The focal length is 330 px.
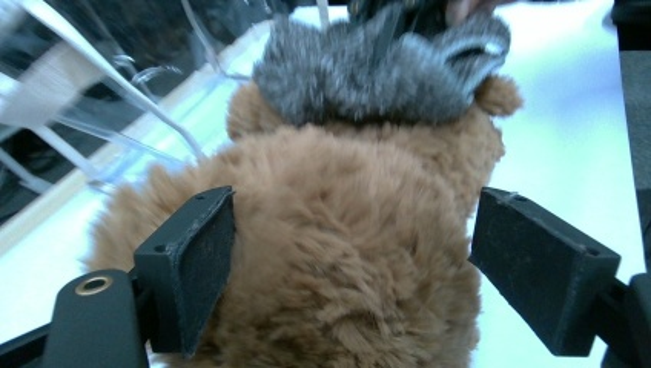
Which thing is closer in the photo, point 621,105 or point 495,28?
point 495,28

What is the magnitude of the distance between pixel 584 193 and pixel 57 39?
0.37m

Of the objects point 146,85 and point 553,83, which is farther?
point 146,85

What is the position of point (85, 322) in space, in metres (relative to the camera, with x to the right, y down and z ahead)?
(-0.037, 0.021, 0.050)

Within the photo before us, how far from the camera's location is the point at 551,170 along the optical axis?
10.78 inches

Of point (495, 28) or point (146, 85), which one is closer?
point (495, 28)

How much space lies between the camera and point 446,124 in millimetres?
168

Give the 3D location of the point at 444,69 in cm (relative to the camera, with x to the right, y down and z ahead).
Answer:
(5.6, -5.4, 15.6)

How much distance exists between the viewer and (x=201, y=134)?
1.343 ft

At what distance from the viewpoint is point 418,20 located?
185mm

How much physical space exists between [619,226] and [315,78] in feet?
0.77

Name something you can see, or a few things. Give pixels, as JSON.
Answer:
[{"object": "brown plush toy", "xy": [338, 253]}]

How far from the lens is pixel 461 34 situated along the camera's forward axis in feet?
0.58

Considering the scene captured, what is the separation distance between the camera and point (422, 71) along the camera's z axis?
154 mm

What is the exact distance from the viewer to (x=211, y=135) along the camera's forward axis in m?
0.40

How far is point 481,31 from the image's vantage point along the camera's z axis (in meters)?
0.18

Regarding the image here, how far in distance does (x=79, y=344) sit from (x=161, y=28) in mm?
449

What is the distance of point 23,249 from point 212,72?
12.10 inches
